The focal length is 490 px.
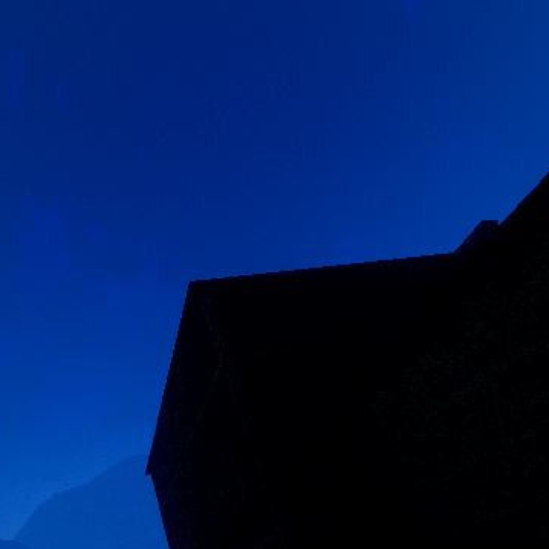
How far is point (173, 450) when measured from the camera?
59.1ft

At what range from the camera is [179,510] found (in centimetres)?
1842

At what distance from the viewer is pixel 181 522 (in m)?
18.6

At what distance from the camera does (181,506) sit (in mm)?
18056

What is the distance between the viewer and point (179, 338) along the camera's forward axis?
13947 mm
